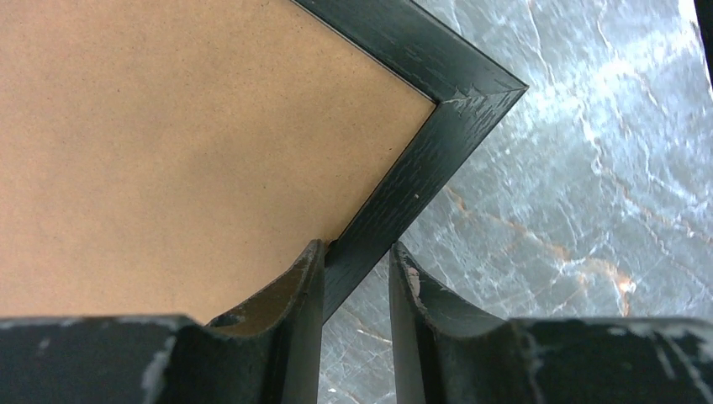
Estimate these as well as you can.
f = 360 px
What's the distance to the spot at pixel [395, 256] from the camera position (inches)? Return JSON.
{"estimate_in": 4.9}
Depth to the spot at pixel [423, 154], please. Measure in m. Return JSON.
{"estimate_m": 0.139}
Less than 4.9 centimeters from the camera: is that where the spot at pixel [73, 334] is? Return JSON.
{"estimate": true}
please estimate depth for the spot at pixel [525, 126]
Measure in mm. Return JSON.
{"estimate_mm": 137}
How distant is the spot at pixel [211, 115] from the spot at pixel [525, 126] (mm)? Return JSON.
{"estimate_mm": 123}
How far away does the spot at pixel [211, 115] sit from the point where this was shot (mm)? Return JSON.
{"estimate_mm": 147}
